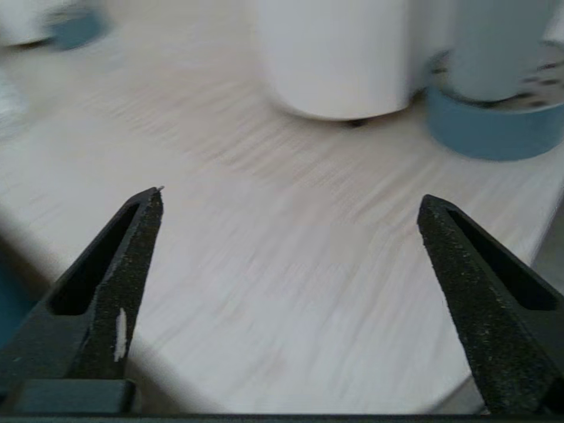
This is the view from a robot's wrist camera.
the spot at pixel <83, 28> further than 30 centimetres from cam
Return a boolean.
true

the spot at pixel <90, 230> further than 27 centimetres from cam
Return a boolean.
true

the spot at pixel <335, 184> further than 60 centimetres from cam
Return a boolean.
false

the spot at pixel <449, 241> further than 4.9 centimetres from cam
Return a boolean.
true

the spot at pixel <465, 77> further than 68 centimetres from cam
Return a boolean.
false

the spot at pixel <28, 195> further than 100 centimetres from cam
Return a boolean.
false

